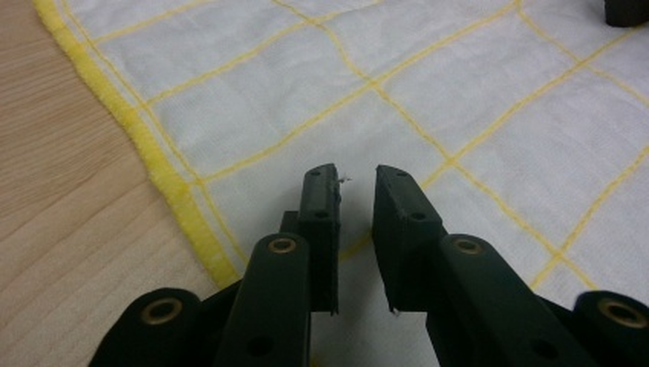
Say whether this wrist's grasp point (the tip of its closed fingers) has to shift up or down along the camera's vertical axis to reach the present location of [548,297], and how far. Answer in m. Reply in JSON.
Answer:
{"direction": "down", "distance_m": 0.028}

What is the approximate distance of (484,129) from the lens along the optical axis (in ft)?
0.452

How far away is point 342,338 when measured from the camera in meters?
0.096

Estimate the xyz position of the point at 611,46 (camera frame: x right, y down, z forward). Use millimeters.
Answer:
(147, -70, 169)

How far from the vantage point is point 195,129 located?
128 mm

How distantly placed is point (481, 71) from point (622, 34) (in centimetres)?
9.0

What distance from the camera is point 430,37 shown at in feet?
0.536

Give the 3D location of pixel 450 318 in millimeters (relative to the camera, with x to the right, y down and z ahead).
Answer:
(24, 25, 62)

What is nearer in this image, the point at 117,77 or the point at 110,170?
the point at 110,170

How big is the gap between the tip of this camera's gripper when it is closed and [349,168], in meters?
0.017

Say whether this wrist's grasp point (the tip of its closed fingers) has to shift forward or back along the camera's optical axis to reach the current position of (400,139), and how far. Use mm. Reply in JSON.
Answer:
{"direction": "forward", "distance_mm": 19}

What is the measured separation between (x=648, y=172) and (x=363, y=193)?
0.117 m

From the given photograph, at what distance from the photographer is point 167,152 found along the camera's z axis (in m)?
0.123

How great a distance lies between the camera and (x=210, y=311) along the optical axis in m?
0.063

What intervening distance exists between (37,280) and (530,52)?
0.719 ft

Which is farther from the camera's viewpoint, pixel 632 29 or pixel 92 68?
pixel 632 29

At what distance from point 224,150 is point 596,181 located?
144mm

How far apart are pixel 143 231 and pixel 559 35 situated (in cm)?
21.3

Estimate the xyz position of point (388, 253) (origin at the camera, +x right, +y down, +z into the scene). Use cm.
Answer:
(1.6, 1.7, 8.2)

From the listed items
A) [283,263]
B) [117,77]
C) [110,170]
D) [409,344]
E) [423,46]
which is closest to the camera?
[283,263]

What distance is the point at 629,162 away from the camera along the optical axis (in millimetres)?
134

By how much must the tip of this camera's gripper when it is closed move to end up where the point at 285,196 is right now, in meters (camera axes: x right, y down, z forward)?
(-0.023, -0.003, 0.003)

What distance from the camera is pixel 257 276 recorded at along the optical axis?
6.0 cm

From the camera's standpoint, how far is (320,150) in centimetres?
12.7

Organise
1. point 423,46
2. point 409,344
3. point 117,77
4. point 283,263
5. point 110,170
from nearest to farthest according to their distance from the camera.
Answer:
point 283,263
point 409,344
point 110,170
point 117,77
point 423,46

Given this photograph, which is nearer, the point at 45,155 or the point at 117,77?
the point at 45,155

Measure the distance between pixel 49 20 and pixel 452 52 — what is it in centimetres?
18.9
